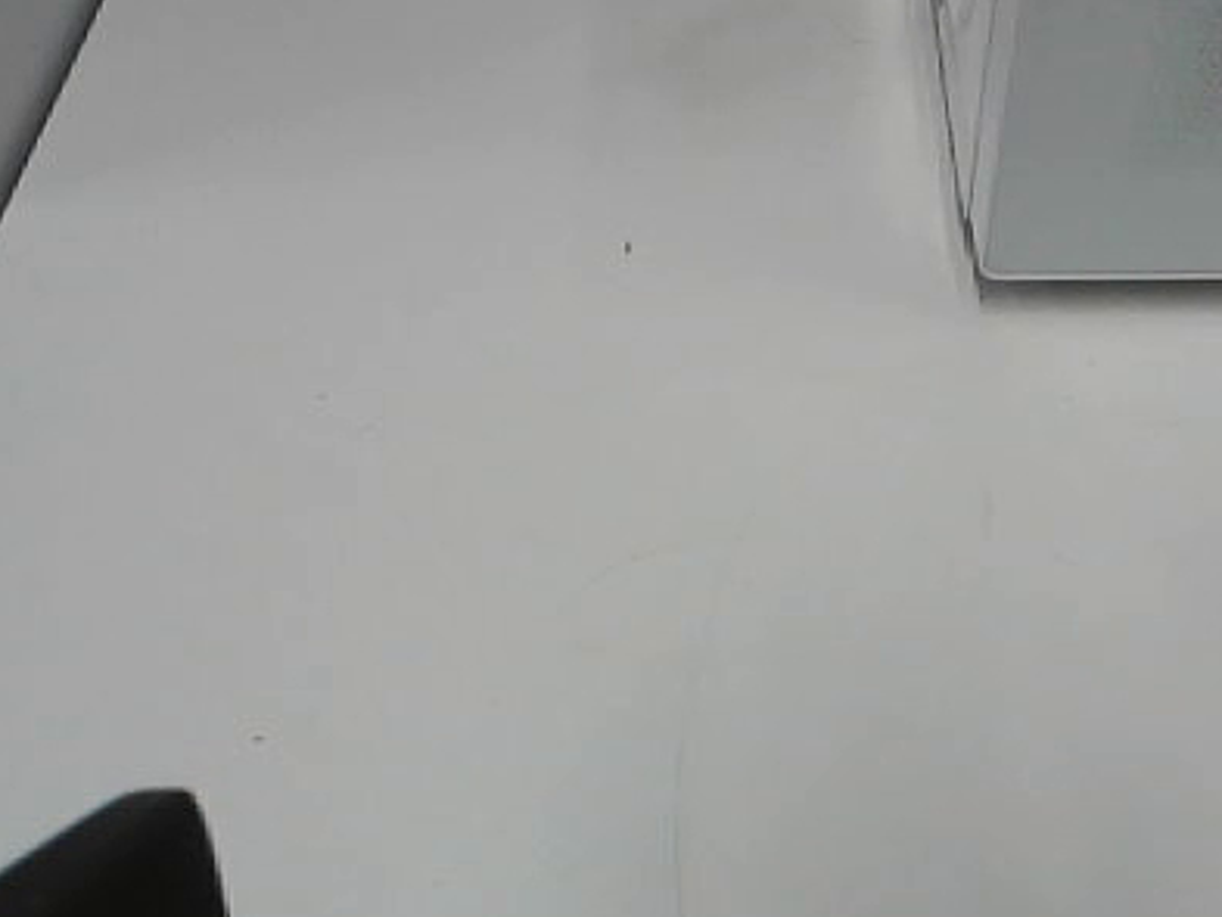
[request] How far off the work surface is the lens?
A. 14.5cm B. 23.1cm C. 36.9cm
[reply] C
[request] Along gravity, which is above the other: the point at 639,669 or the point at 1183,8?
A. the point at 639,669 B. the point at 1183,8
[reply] B
